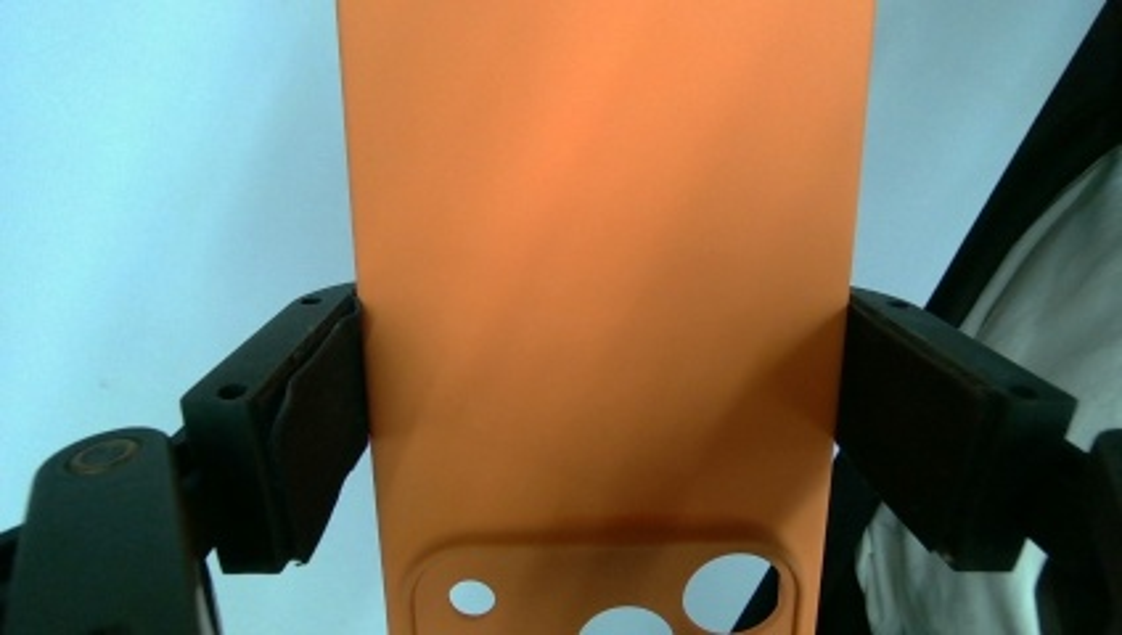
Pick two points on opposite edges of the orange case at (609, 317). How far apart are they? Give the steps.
Physical span ≈ 6.7 cm
Opposite edges: (369, 317), (842, 317)
Span in pixels = 842 − 369 = 473 px
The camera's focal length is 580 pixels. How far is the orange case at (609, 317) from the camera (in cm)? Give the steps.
Distance = focal length × physical span / span in pixels = 580 × 6.7 / 473 = 8.2 cm
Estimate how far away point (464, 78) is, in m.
0.074
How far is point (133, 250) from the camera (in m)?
0.202
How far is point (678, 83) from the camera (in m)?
0.074
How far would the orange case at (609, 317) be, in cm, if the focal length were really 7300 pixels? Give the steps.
Distance = focal length × physical span / span in pixels = 7300 × 6.7 / 473 = 103.4 cm
